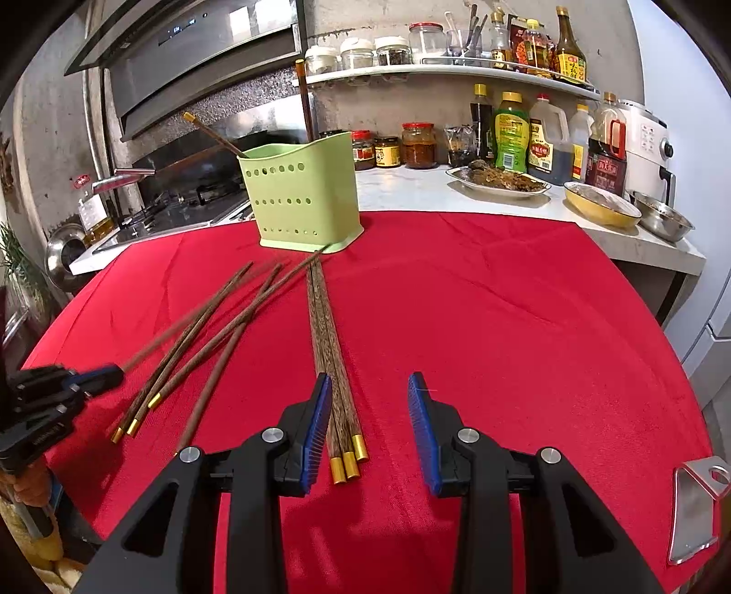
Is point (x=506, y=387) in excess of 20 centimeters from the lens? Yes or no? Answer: no
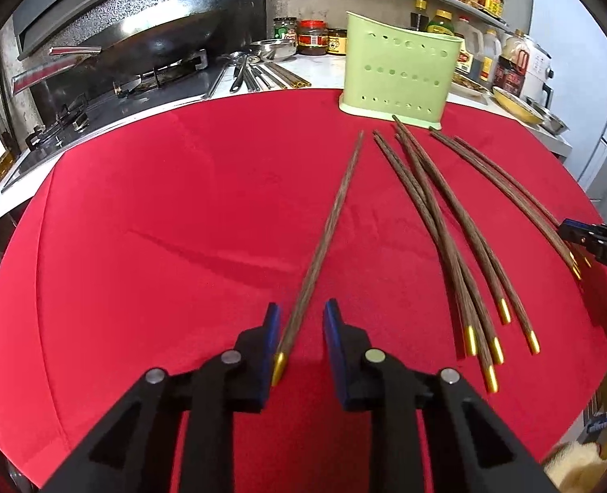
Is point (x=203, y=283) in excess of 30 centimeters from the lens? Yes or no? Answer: no
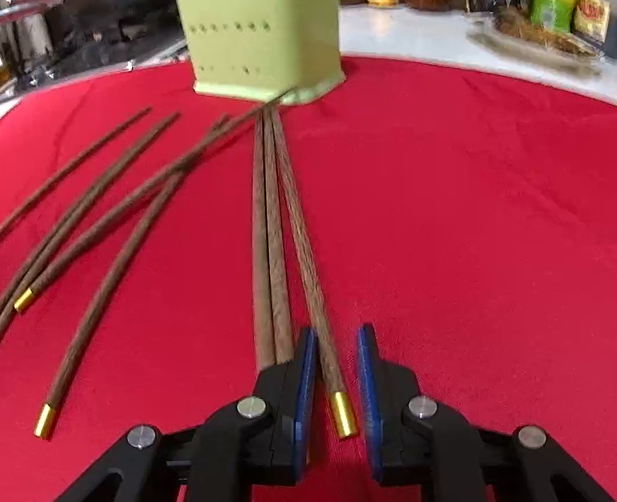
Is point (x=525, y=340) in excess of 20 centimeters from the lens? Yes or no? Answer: no
